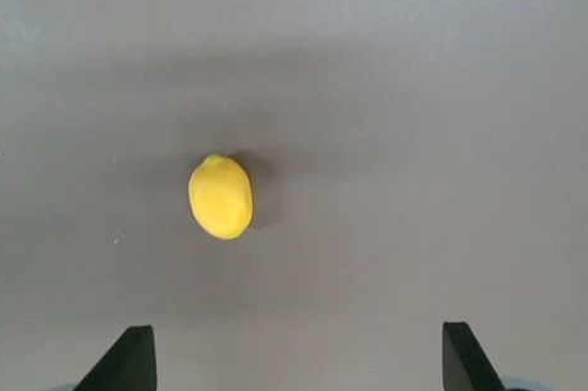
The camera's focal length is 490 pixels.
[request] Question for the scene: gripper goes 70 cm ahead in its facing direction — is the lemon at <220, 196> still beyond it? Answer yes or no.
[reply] no
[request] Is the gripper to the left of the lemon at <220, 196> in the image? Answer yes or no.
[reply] no
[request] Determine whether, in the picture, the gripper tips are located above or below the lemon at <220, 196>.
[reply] below
